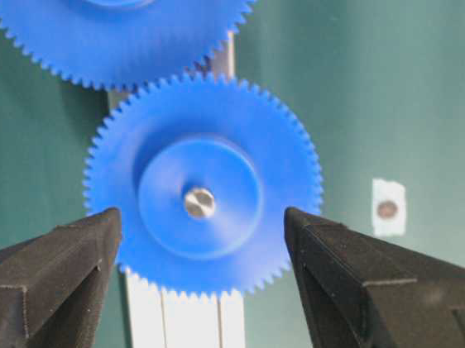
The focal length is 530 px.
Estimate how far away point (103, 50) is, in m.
0.227
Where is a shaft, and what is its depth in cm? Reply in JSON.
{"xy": [199, 202], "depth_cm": 21.3}
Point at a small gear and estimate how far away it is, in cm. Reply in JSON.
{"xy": [203, 183], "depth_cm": 21.4}
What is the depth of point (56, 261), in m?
0.119
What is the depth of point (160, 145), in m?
0.216
